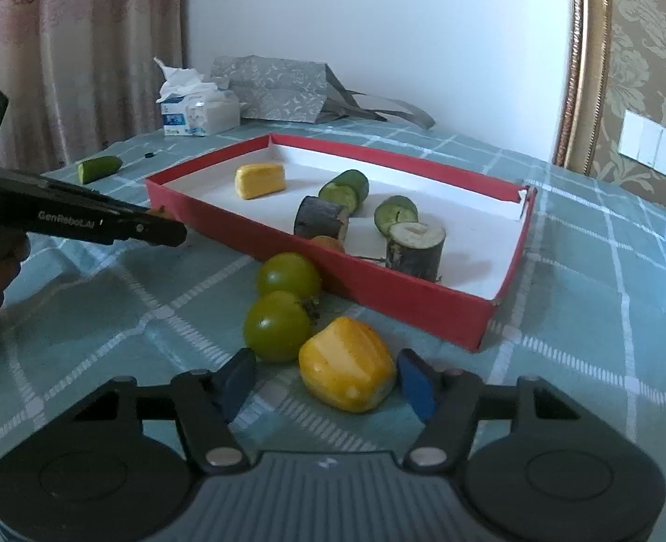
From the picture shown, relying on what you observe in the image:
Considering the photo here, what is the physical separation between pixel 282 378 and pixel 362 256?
0.376 ft

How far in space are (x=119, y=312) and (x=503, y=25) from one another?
0.823 meters

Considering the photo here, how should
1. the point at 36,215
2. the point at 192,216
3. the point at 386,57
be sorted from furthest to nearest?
the point at 386,57 → the point at 192,216 → the point at 36,215

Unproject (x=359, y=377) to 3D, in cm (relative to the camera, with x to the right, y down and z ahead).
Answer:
(1.1, 4.3, 13.6)

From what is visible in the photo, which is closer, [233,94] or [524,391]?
[524,391]

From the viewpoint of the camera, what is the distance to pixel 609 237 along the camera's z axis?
0.290 m

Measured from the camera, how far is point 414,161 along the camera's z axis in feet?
1.092

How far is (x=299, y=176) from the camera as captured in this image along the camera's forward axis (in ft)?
1.198

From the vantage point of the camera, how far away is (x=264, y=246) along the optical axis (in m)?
0.223

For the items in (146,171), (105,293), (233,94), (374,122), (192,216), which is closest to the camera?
(105,293)

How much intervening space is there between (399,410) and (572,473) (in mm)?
106

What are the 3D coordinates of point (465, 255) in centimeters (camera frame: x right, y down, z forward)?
(9.8, -1.2, 24.5)

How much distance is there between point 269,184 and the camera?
0.318m

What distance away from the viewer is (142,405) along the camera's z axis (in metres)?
0.074

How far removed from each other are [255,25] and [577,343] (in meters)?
1.120

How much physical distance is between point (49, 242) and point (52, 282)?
0.090 meters

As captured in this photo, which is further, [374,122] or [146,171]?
[374,122]

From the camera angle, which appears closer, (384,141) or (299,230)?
(299,230)

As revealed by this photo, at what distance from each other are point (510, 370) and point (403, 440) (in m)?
0.072

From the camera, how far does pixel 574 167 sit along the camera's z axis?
0.532 metres

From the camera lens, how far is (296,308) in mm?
158

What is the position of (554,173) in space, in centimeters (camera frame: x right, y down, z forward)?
(35.2, -15.4, 45.6)

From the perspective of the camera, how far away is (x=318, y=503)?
45mm
